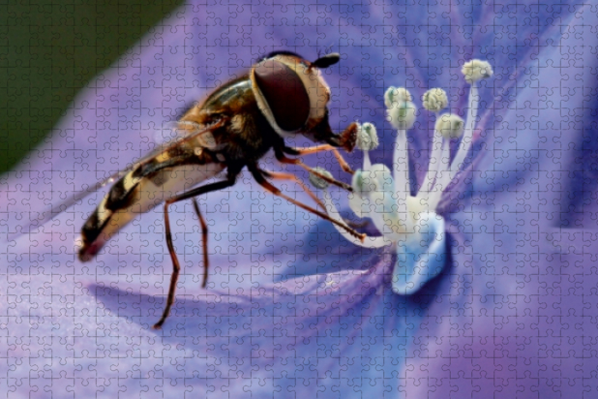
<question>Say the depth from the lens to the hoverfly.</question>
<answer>About 0.061 m from the camera.</answer>
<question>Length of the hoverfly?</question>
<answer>0.010 m or so.</answer>
